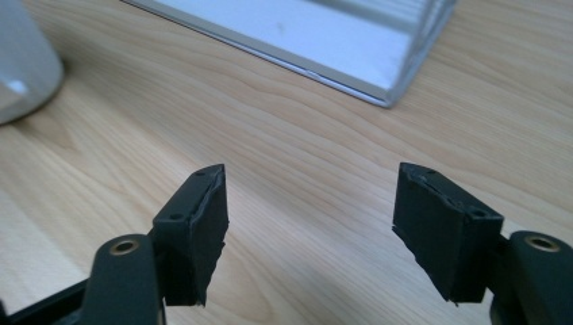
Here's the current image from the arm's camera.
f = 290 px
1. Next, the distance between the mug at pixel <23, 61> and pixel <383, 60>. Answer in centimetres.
22.8 centimetres
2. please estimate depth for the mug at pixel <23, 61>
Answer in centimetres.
17.8 centimetres
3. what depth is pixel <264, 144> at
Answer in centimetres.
18.1 centimetres
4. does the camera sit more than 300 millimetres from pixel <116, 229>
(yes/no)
no
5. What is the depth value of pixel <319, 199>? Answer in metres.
0.159 metres
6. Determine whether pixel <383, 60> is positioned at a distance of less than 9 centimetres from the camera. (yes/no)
no
